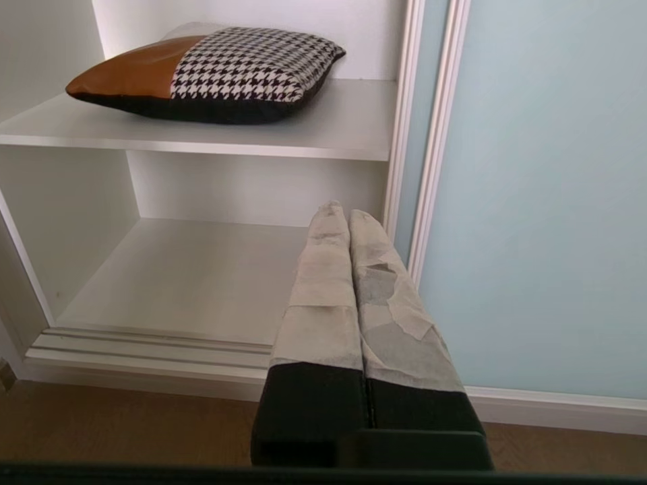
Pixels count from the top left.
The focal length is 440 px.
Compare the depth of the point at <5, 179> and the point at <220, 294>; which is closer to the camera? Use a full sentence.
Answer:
Of the point at <5, 179> and the point at <220, 294>, the lower depth value goes to the point at <5, 179>.
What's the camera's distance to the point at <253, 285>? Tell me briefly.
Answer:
The depth at the point at <253, 285> is 113 centimetres.
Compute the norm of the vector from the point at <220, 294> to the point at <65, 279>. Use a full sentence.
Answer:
The distance separating the point at <220, 294> and the point at <65, 279> is roughly 38 centimetres.
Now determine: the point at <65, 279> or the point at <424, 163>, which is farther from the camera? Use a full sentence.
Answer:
Of the point at <65, 279> and the point at <424, 163>, the more remote from the camera is the point at <65, 279>.
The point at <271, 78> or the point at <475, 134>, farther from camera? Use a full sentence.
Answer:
When the point at <271, 78> and the point at <475, 134> are compared by camera distance, the farther is the point at <271, 78>.
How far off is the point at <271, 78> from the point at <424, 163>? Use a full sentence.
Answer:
The actual distance between the point at <424, 163> and the point at <271, 78> is close to 28 centimetres.
